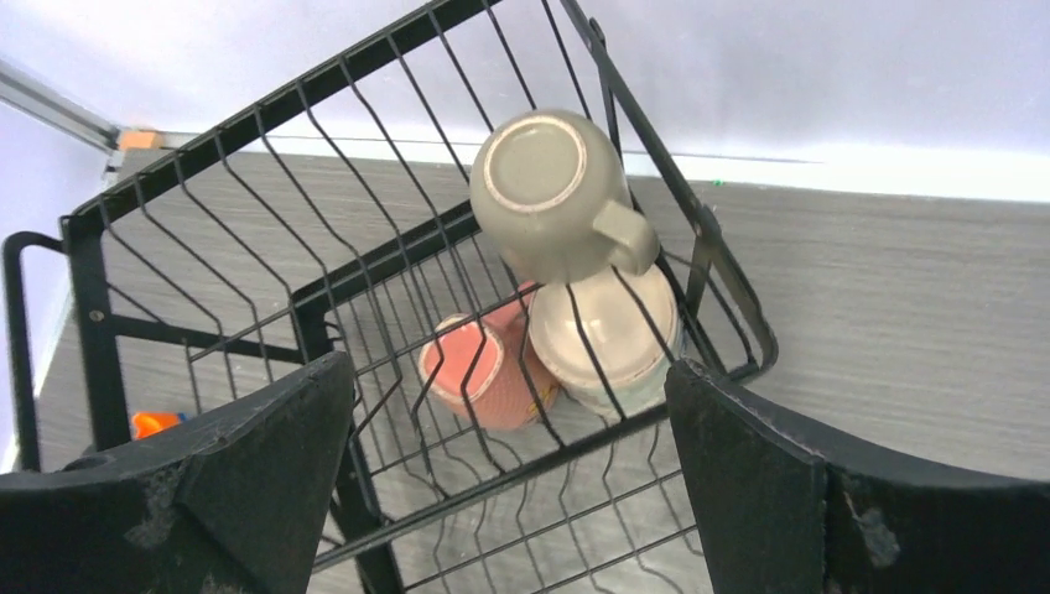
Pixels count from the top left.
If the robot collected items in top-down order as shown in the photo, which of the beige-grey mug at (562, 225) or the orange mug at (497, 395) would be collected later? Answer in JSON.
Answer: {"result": "the orange mug"}
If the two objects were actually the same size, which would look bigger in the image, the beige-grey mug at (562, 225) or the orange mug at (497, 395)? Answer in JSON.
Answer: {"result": "the beige-grey mug"}
